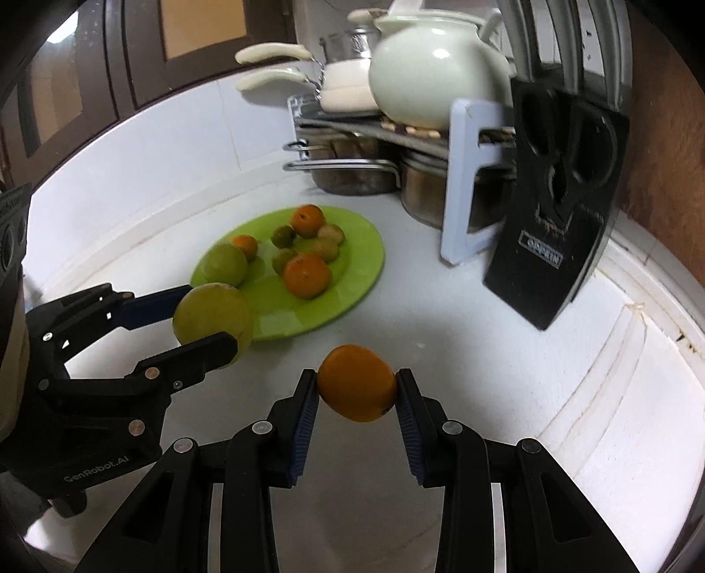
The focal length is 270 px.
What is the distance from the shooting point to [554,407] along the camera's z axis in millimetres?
160

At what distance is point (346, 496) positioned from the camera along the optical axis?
14.1 centimetres

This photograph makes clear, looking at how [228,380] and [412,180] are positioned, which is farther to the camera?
[412,180]

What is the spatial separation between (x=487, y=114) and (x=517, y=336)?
0.191 metres

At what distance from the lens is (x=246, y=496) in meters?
0.048

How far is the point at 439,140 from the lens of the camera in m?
0.209

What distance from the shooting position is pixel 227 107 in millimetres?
365

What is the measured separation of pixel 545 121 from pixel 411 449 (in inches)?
7.55

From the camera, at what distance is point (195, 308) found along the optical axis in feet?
0.425

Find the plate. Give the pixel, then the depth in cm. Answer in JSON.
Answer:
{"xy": [361, 273], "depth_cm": 25.7}

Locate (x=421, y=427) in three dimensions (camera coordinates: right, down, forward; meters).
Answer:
(0.021, 0.040, 0.079)

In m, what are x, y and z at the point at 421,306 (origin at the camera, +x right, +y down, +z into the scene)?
(0.059, 0.003, 0.246)

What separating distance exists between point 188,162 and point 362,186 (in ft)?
1.125

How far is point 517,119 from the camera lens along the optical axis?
0.131 m

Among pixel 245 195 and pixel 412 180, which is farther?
pixel 245 195

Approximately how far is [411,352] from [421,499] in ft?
0.375

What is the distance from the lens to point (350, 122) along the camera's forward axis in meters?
0.299

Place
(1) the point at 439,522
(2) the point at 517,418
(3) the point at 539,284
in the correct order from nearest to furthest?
(1) the point at 439,522 → (2) the point at 517,418 → (3) the point at 539,284
